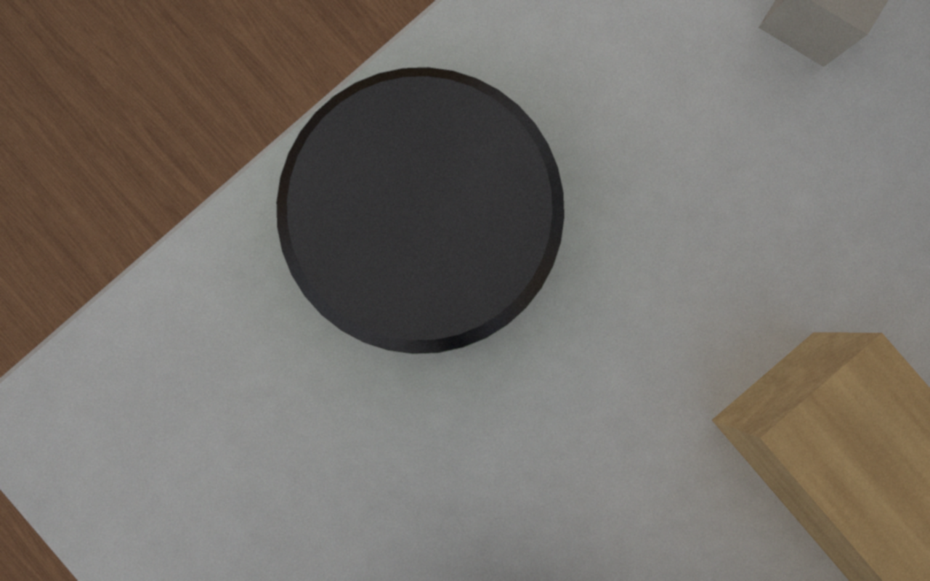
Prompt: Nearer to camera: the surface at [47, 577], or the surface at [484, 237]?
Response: the surface at [484, 237]

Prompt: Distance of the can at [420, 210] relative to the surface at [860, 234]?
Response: 14.8 centimeters

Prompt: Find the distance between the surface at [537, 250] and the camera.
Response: 25.2 centimeters

